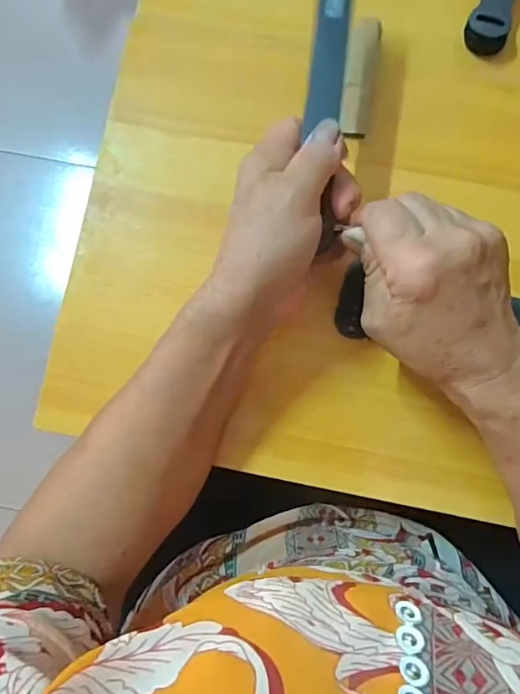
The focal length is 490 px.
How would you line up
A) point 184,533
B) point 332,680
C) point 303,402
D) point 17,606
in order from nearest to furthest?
point 332,680, point 17,606, point 303,402, point 184,533

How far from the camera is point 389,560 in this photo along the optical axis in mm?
309

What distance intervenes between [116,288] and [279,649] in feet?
0.774

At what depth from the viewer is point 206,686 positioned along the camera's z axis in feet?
0.585

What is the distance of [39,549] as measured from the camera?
0.856 ft

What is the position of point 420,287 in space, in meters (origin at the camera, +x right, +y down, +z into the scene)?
(0.074, -0.027, 0.223)

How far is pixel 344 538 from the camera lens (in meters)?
0.336

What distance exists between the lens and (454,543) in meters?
0.363

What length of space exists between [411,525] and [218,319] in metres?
0.229

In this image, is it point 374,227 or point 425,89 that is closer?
point 374,227

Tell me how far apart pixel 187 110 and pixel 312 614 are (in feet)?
1.031

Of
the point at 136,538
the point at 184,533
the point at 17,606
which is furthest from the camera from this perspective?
the point at 184,533

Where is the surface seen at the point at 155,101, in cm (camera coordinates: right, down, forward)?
(-7.2, -16.8, 33.4)

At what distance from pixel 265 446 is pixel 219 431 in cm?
3.6

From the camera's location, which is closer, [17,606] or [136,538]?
[17,606]

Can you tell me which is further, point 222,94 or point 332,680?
point 222,94

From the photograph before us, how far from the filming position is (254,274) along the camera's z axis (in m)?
0.239

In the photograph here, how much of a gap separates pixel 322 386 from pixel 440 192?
15.6 centimetres

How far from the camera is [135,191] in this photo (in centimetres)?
32.9

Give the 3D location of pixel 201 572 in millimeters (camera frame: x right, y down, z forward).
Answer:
(-39, 149, 323)

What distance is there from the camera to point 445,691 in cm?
19.2

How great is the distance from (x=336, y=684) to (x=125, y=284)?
256 millimetres

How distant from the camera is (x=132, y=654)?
18.9 cm
